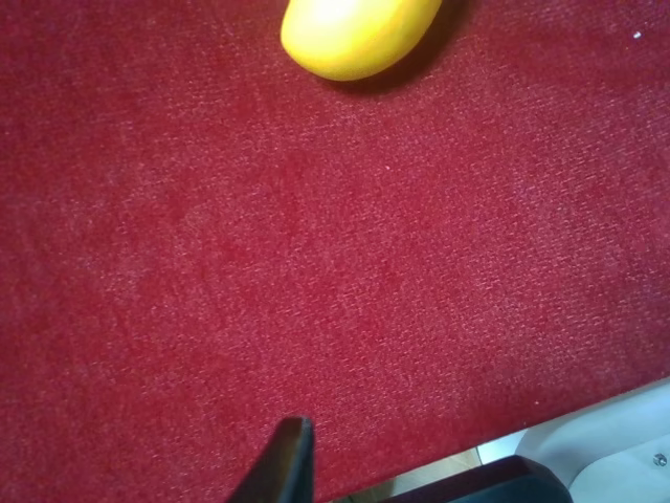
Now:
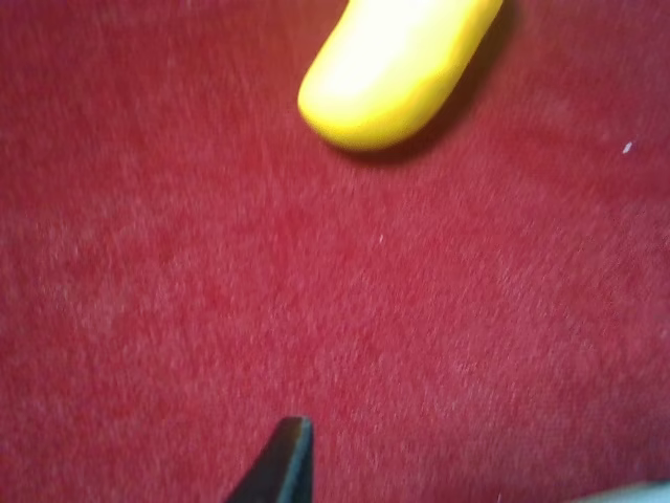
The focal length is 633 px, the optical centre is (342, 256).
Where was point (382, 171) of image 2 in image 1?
[380, 97]
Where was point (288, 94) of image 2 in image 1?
[272, 35]
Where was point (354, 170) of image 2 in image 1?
[351, 101]
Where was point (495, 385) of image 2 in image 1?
[521, 298]
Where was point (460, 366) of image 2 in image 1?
[483, 283]
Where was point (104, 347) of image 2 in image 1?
[133, 310]
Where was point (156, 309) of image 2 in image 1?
[176, 268]
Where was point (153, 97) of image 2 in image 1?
[139, 57]
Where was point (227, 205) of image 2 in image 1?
[229, 156]
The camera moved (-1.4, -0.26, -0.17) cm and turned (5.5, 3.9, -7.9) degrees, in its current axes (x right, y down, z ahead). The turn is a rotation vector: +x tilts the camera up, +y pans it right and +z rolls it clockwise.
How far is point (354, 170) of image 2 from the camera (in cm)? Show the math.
Same point in image 1: (351, 101)
Lens distortion: small
Corrected for the turn = (351, 101) rotated by (-5.5, -3.9, 7.9) degrees = (325, 164)
Parallax in x = 325 - 354 = -29 px
Pixels from centre = 325 - 342 = -17 px
Depth = (focal length * move right - pixels from centre * move ahead) / parallax = (633 * (-1.4) - (-17) * (-0.17)) / (-29) = (-886.2 - 2.89) / (-29) = -889.09 / (-29) = 30.7 cm
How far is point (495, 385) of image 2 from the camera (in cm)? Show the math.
Same point in image 1: (521, 298)
Lens distortion: small
Corrected for the turn = (521, 298) rotated by (-5.5, -3.9, 7.9) degrees = (466, 380)
Parallax in x = 466 - 495 = -29 px
Pixels from centre = 466 - 342 = 124 px
Depth = (focal length * move right - pixels from centre * move ahead) / parallax = (633 * (-1.4) - 124 * (-0.17)) / (-29) = (-886.2 - (-21.08)) / (-29) = -865.12 / (-29) = 29.8 cm
